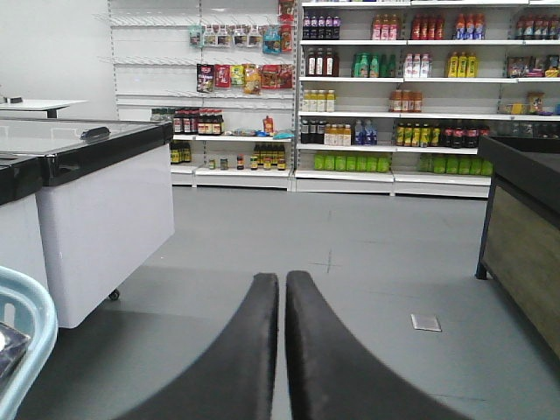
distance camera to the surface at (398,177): 379.4 centimetres.
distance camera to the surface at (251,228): 296.1 centimetres.
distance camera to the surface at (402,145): 382.2 centimetres.
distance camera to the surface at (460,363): 161.8 centimetres.
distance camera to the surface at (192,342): 170.9 centimetres.
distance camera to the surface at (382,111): 393.5 centimetres.
